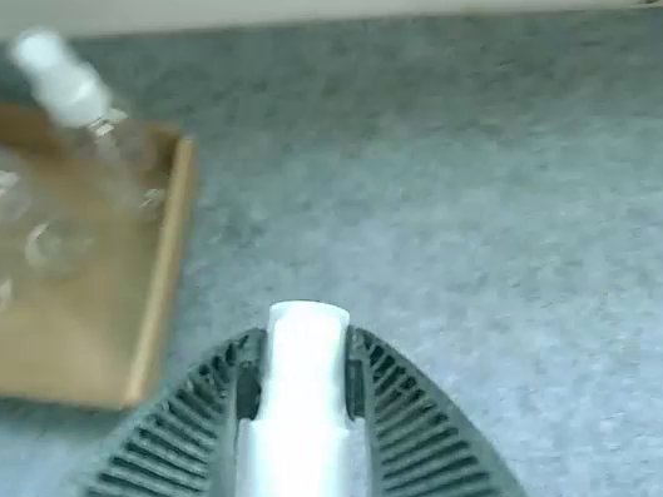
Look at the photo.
Relative to the camera, is the spot at pixel (x=57, y=102) nearer than the grey bench near (x=522, y=225)? True or false?
True
From the camera, how far is the spot at pixel (x=178, y=74)? Answer in a sentence.
The depth is 14.8 inches.
Between the spot at pixel (x=148, y=223) and the spot at pixel (x=332, y=8), which is at greater depth? Tell me briefly.
the spot at pixel (x=332, y=8)
Looking at this photo, what's the depth of the spot at pixel (x=35, y=326)? Tell me briefly.
Roughly 12.4 inches.
How far from the camera would you say the spot at pixel (x=305, y=242) is? Tell me briefly.
13.6 inches.
How far off is the spot at pixel (x=560, y=356) from whoever took this picture? Tell me briefly.
Roughly 13.2 inches.
